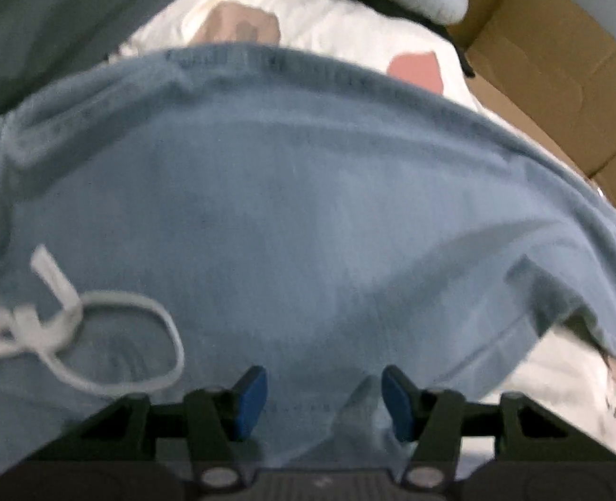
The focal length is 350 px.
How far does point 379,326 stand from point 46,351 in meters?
0.171

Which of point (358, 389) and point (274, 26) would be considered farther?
point (274, 26)

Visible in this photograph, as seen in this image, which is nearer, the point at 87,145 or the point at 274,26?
the point at 87,145

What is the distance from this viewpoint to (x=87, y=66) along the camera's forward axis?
0.705 ft

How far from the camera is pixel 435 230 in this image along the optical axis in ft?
0.721

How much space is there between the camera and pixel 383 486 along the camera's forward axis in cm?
5.0

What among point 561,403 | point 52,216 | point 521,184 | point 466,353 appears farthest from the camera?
point 521,184

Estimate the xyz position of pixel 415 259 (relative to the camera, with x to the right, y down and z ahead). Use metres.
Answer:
(0.065, 0.005, 0.206)

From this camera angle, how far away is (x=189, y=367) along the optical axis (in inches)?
5.59

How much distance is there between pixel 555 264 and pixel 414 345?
7.37 inches

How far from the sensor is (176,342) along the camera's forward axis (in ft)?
0.477

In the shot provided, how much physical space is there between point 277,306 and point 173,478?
0.387 ft

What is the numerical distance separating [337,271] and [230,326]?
0.064 metres

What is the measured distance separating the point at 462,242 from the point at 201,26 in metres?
0.256

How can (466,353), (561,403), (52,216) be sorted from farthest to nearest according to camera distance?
(561,403)
(466,353)
(52,216)

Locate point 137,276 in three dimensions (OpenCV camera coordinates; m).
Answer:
(-0.082, 0.011, 0.154)

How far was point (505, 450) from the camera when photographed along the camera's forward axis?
56mm

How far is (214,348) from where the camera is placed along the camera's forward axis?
149mm

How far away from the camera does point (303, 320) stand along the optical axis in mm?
169

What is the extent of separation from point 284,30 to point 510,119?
33.2 centimetres

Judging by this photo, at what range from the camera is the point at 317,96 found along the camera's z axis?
0.722ft

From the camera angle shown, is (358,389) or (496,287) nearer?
(358,389)

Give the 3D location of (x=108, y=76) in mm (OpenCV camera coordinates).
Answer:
(-127, -116, 179)
